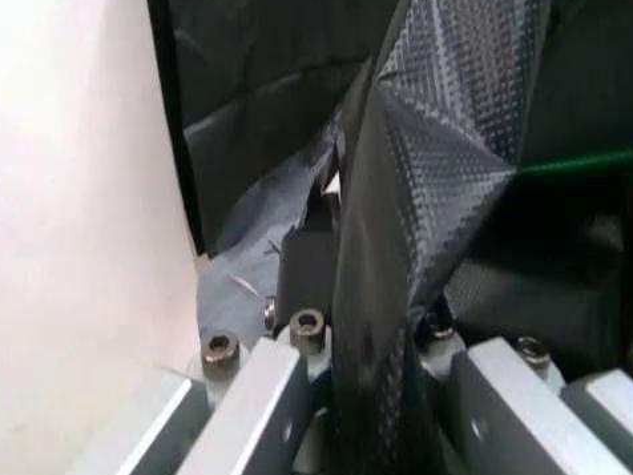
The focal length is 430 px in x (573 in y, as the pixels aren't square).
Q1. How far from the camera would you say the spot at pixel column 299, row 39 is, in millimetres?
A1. 456 millimetres

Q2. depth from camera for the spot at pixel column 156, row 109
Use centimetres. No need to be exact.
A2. 41 centimetres

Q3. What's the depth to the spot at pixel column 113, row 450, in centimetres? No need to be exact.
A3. 7 centimetres

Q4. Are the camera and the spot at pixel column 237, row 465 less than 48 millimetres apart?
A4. no

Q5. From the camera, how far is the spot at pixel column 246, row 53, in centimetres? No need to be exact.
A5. 42 centimetres

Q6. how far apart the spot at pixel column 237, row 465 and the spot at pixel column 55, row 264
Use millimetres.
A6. 402 millimetres

